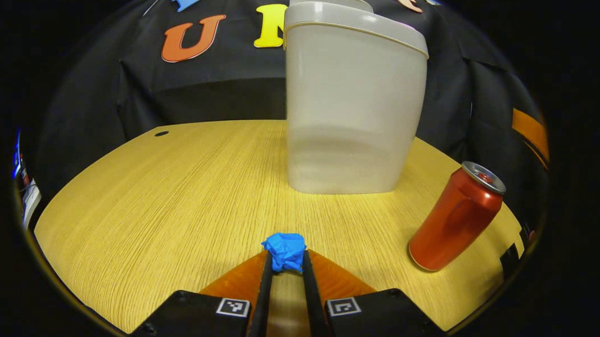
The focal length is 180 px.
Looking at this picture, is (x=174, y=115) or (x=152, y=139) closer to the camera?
(x=152, y=139)

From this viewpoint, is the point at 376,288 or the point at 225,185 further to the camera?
the point at 225,185

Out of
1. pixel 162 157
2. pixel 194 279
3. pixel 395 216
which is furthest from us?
pixel 162 157

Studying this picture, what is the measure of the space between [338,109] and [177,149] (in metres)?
0.359

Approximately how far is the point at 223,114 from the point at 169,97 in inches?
10.12

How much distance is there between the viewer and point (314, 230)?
0.176m

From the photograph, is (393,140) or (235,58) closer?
(393,140)

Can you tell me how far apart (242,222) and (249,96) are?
535 millimetres

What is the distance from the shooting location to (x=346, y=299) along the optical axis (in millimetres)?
63

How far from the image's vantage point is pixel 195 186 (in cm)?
22.6

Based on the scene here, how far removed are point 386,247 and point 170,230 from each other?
0.766 feet

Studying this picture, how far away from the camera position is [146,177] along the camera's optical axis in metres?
0.231

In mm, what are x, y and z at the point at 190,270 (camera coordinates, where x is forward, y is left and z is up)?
(111, 95, -100)

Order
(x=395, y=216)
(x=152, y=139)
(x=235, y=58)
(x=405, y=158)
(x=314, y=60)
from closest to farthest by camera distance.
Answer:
(x=314, y=60) → (x=395, y=216) → (x=405, y=158) → (x=152, y=139) → (x=235, y=58)

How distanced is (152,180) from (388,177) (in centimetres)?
37.6

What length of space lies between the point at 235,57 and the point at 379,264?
724 mm

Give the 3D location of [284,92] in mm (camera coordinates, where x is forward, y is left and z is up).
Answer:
(567, 50, 296)

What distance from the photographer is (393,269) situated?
12.9 cm

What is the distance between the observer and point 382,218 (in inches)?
7.68

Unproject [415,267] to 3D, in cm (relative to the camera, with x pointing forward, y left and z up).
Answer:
(12.7, -12.0, -10.9)

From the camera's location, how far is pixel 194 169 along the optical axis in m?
0.269

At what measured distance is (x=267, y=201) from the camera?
21.2cm

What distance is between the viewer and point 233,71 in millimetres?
516
